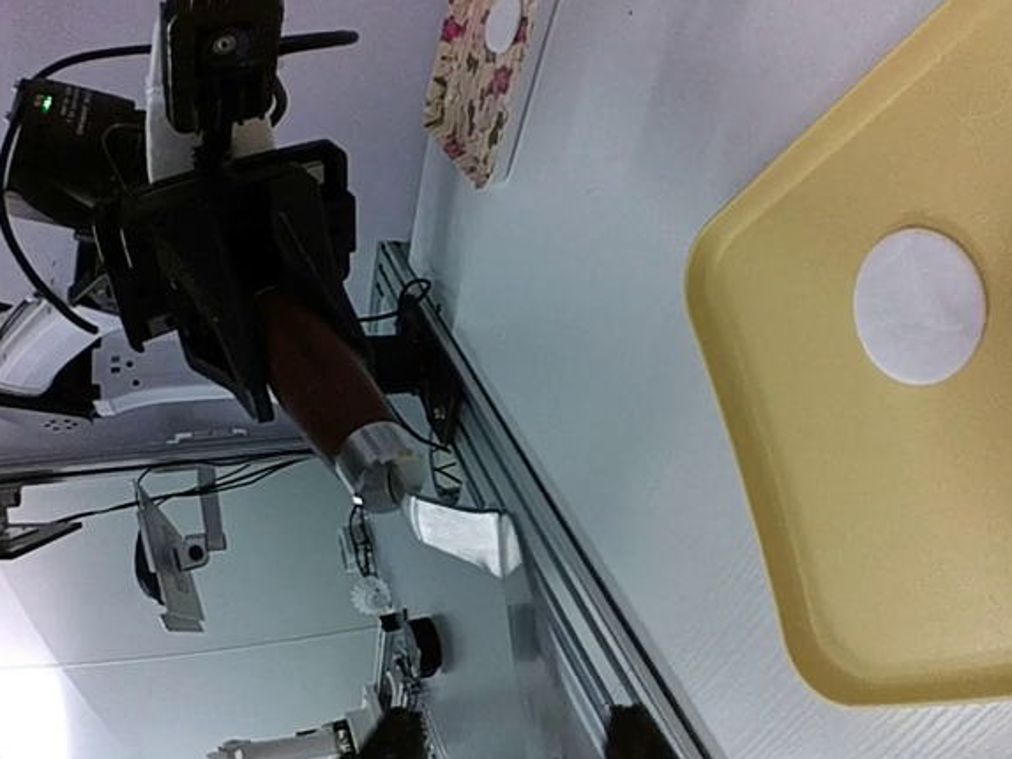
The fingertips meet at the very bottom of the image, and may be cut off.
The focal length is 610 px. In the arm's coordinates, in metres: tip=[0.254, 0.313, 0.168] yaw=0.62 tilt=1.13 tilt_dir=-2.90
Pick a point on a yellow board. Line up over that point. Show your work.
Yellow board: at (928, 514)
Where the gripper would land: (964, 540)
Offset right in the picture ≈ -0.016 m
Offset up in the picture ≈ 0.007 m
Picture right, in the arm's axes = (cos(yaw), sin(yaw)) = (cos(0.62), sin(0.62)) = (0.814, 0.581)
Picture up, in the arm's axes = (-sin(yaw), cos(yaw)) = (-0.581, 0.814)
Move = offset right * picture right + offset up * picture up = -0.016 * (0.814, 0.581) + 0.007 * (-0.581, 0.814) = (-0.017, -0.004) m
Goal = tip + move = (0.254, 0.313) + (-0.017, -0.004) = (0.237, 0.309) m
Distance to move = sqrt((-0.017)^2 + (-0.004)^2) = 0.017 m
Lined up to begin with (within 0.02 m)? 0.017 < 0.02, so yes
